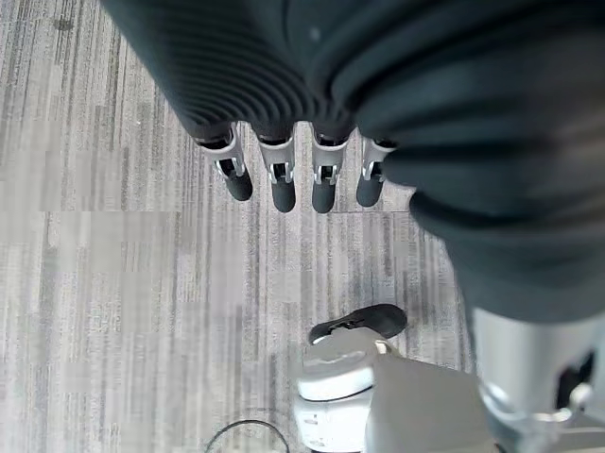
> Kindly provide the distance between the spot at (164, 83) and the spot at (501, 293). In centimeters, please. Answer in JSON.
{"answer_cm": 9.0}
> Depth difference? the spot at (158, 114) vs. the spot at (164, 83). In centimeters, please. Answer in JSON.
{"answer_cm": 50.7}
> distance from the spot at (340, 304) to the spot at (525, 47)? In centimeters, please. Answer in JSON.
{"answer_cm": 52.0}
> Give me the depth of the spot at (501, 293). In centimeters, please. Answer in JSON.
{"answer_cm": 6.0}
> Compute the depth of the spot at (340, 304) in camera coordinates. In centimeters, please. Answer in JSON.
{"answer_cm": 53.9}
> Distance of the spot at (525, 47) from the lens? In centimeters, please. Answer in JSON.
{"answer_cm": 3.9}
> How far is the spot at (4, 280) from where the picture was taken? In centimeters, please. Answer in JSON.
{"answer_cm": 56.2}
